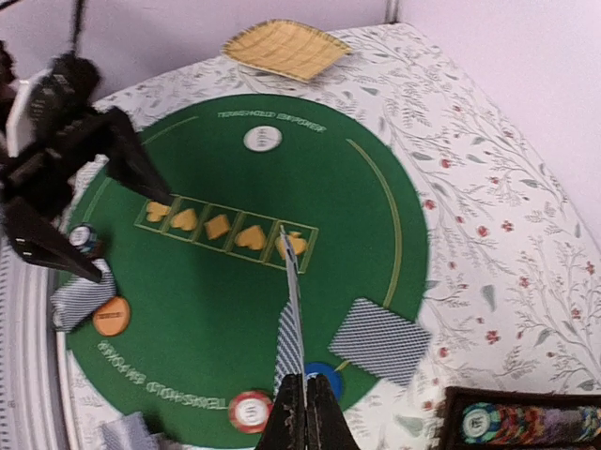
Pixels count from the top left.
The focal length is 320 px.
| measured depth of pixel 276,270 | 13.2 inches |
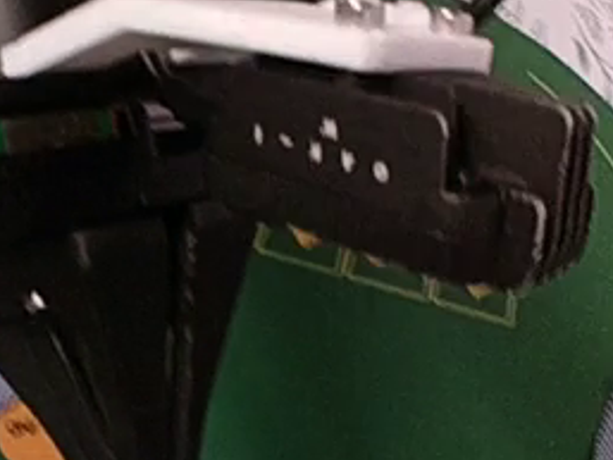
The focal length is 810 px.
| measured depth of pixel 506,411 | 14.6 inches |
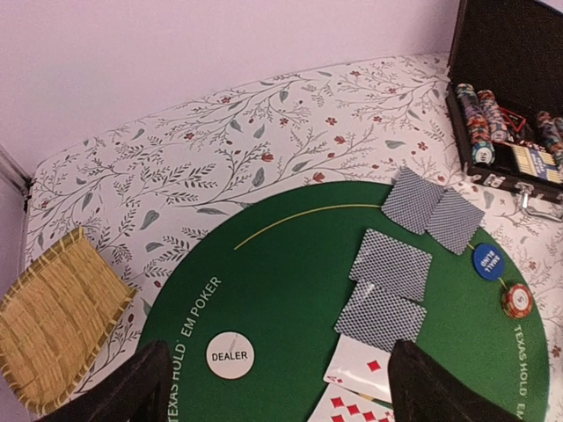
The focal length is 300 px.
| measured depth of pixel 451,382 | 2.4 inches |
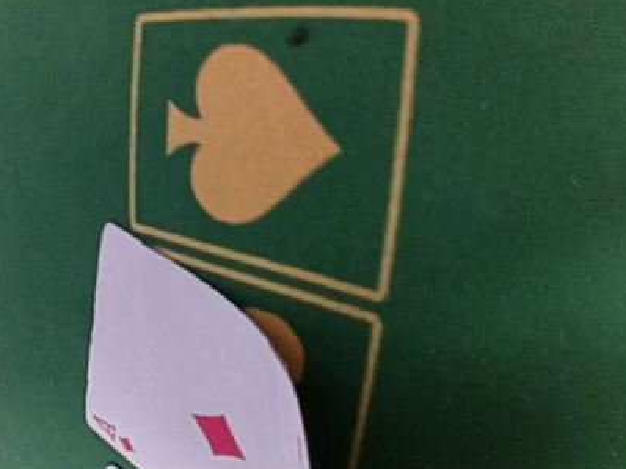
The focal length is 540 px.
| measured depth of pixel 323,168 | 3.2 inches |
